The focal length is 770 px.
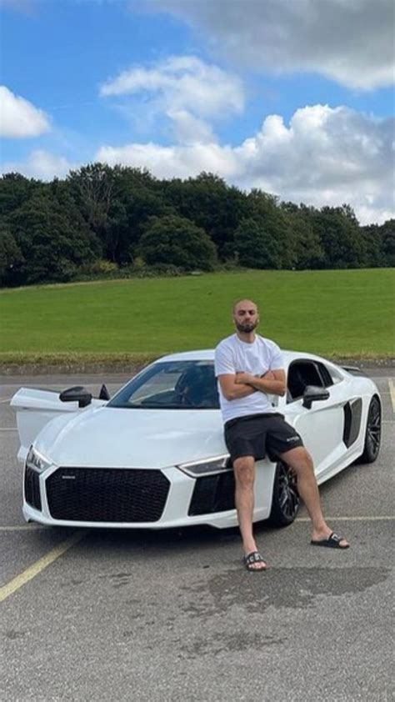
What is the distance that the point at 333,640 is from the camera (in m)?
3.62

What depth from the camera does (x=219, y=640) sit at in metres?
3.68

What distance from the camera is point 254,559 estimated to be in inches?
183

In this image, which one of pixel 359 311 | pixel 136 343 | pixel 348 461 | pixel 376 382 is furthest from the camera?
pixel 359 311

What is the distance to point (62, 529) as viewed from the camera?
223 inches

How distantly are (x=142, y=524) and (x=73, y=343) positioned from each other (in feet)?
69.8

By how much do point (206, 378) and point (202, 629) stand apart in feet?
8.94

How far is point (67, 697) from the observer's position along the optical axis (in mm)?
3182

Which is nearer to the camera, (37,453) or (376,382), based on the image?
(37,453)

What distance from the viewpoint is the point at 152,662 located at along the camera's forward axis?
137 inches

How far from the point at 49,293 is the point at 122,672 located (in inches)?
2220

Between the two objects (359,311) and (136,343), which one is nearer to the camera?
(136,343)

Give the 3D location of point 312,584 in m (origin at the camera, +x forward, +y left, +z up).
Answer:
(4.38, -0.66, -1.32)

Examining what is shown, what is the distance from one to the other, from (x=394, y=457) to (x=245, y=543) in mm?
3601

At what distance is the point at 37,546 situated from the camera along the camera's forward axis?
5.30 metres

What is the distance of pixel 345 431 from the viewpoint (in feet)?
22.2

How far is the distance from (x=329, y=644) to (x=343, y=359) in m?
15.7

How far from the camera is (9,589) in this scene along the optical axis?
447 centimetres

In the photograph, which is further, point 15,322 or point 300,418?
point 15,322

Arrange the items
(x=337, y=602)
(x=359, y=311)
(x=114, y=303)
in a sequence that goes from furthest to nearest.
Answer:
(x=114, y=303) → (x=359, y=311) → (x=337, y=602)

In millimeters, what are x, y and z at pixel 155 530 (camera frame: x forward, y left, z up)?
(5395, 295, -1258)

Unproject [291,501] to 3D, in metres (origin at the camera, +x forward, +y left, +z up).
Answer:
(5.54, -0.67, -1.08)

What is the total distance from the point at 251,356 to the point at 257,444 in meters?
0.60
